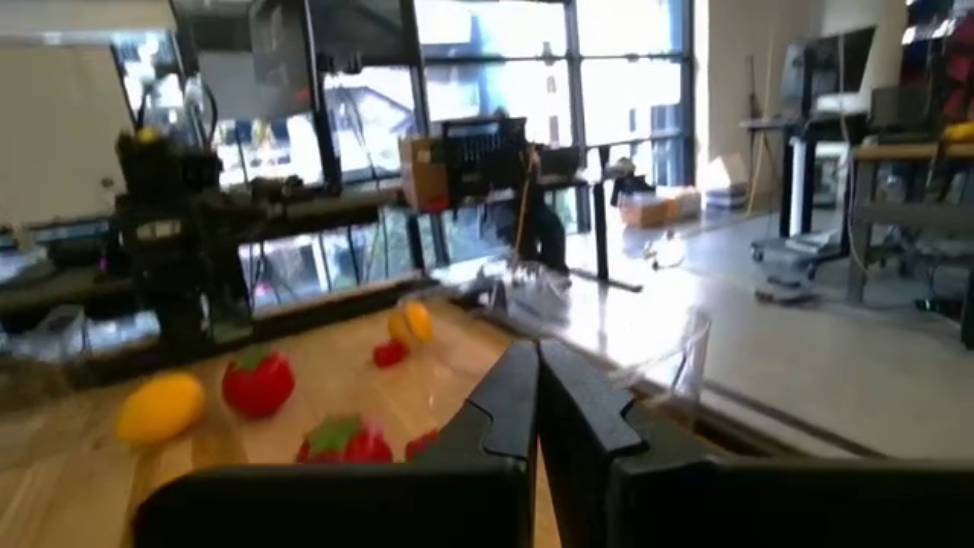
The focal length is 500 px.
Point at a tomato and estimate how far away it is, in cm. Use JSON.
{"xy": [259, 378], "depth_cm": 48.5}
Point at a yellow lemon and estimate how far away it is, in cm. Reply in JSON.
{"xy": [160, 411], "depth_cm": 46.3}
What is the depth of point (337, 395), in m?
0.538
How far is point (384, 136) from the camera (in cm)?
388.8
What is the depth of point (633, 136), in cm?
510.3
